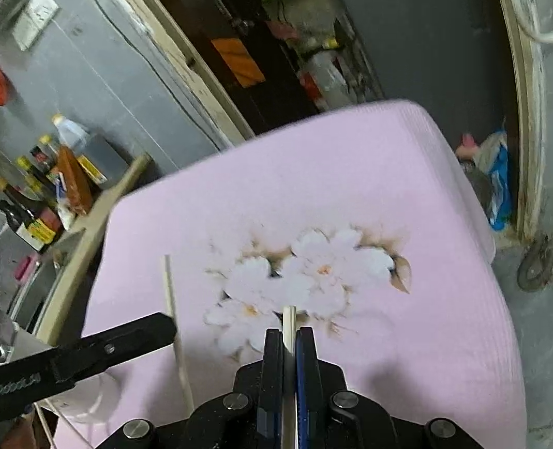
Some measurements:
### Which is farther out, the surface at column 404, row 246 or the surface at column 152, row 197?
A: the surface at column 404, row 246 B: the surface at column 152, row 197
B: the surface at column 152, row 197

### Which is farther out, the surface at column 472, row 96 or the surface at column 307, row 334?
A: the surface at column 307, row 334 B: the surface at column 472, row 96
B: the surface at column 472, row 96

### Which is farther out, the surface at column 502, row 55 or the surface at column 447, row 24?
A: the surface at column 447, row 24 B: the surface at column 502, row 55
A: the surface at column 447, row 24

### 100 cm — is the surface at column 75, row 123 closer than that to the camera?
A: No B: Yes
B: Yes

### Between the surface at column 502, row 55 and the surface at column 307, row 334, how far is it?
A: 45 cm B: 152 cm C: 83 cm D: 25 cm
C: 83 cm

